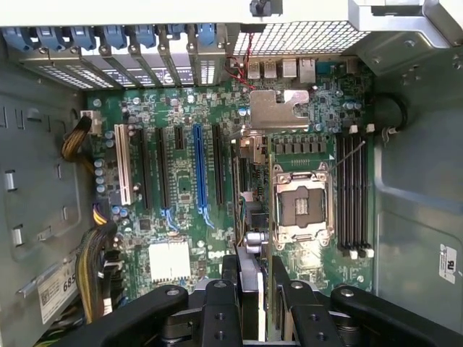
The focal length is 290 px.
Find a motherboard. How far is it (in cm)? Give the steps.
Position in the image: (182, 188)
Edges: (95, 184), (372, 176)
Apparent span = √((372 - 95)² + (184 - 176)²) = 277 px
Real span ≈ 31.8 cm
Distance = focal length × real span / apparent span = 290 × 31.8 / 277 = 33.3 cm
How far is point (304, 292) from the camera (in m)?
0.11
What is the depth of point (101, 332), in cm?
8.3
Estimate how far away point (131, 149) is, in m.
0.31
